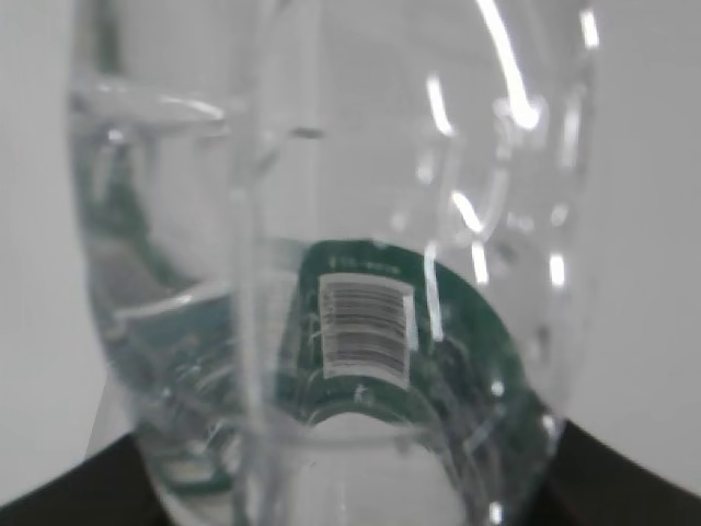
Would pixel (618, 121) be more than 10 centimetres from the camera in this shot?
Yes

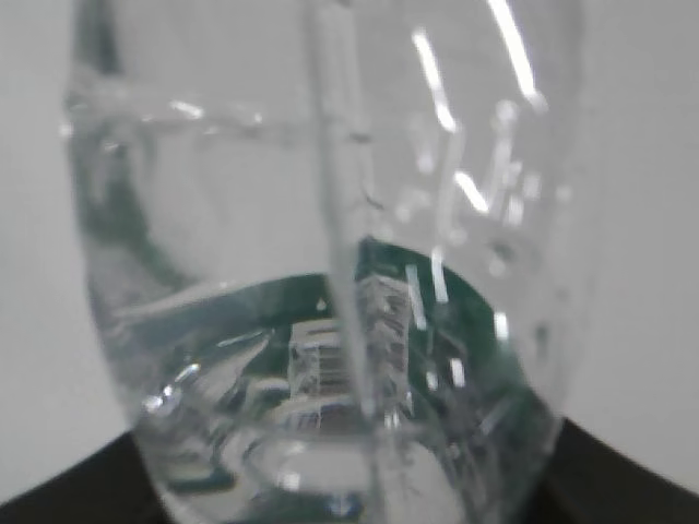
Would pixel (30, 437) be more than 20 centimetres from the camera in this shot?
Yes

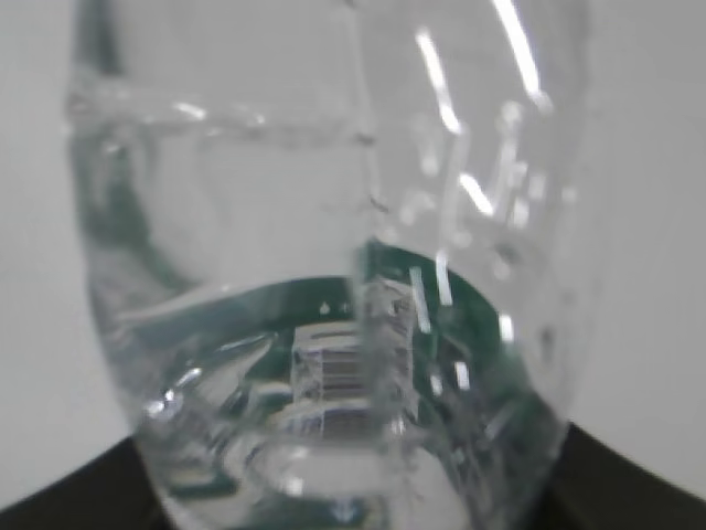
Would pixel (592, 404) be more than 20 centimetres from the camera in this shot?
Yes

